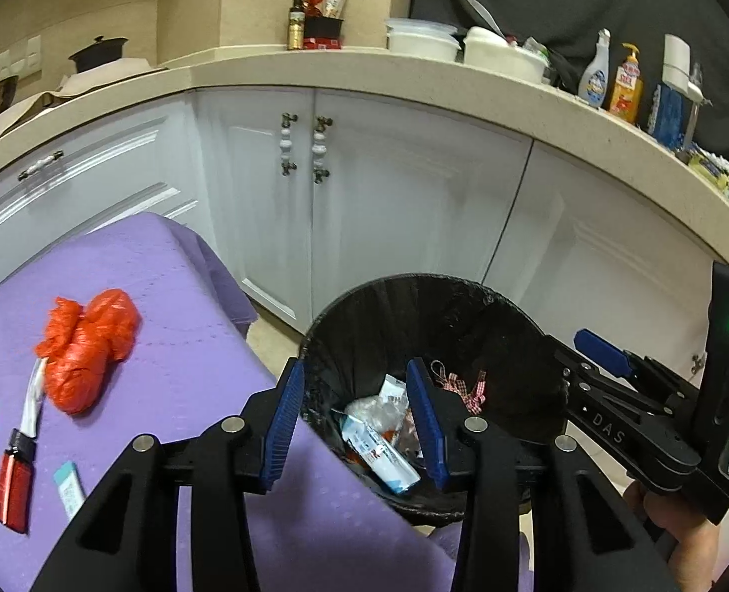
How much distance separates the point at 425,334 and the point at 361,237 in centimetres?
22.8

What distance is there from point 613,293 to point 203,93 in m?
0.891

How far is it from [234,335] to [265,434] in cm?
13.2

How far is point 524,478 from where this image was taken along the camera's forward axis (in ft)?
0.204

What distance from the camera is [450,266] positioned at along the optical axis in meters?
0.471

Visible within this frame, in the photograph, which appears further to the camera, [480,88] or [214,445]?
[480,88]

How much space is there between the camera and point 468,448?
7.2 centimetres

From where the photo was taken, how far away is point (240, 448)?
6.9 cm

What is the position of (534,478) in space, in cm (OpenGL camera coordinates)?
(4.5, -4.8, -6.2)

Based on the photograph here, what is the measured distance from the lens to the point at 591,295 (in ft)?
1.135

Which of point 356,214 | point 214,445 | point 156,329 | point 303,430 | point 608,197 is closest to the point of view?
point 214,445

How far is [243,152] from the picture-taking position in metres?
0.584

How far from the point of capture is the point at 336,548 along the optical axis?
0.105 m

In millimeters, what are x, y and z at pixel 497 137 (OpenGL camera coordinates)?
(166, 195, -320)

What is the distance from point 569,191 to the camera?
0.991ft

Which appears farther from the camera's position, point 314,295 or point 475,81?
point 314,295

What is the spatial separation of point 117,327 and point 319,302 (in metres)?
0.581

